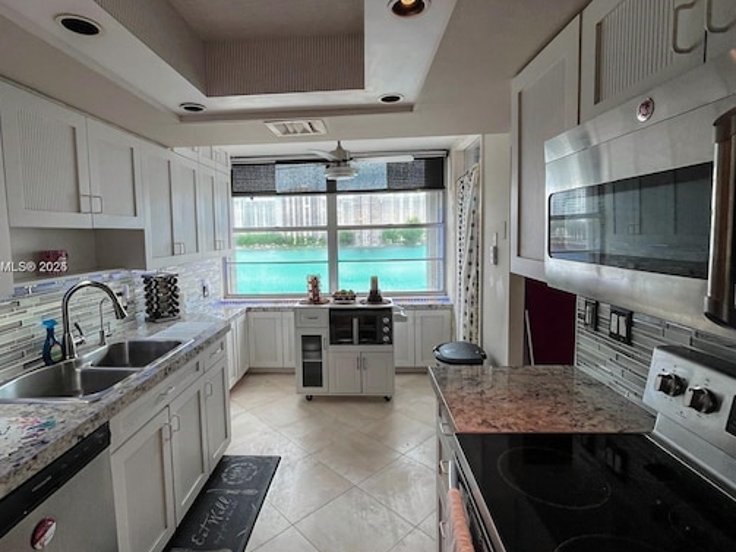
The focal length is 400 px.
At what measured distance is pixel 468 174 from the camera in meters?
3.70

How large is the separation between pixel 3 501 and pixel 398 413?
281 cm

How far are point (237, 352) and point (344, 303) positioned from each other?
120cm

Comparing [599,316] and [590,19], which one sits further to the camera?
[599,316]

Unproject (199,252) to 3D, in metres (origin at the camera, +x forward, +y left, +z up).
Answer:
(3.21, 1.38, 0.19)

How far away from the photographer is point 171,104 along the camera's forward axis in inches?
74.6

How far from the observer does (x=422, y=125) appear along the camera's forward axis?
2.30m

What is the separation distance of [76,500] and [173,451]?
67cm

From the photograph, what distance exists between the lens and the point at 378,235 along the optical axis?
183 inches

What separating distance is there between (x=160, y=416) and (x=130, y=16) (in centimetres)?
159

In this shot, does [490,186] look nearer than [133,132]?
No

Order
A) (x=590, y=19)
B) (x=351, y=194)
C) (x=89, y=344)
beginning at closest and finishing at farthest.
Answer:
(x=590, y=19)
(x=89, y=344)
(x=351, y=194)

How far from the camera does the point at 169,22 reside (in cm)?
147

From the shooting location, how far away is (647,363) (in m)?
1.32

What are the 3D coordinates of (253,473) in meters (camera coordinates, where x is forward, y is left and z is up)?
(2.57, 0.74, -1.26)

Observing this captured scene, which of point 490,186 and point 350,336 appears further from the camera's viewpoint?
point 350,336

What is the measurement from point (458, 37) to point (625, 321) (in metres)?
1.09

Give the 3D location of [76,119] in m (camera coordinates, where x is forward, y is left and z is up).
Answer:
(1.84, 1.40, 0.75)

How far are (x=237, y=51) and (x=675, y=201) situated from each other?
1777 millimetres

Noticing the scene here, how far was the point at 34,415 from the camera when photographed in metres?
1.30

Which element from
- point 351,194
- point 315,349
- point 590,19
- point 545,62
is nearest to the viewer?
point 590,19

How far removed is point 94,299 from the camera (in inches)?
90.4

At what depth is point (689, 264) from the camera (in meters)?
0.72
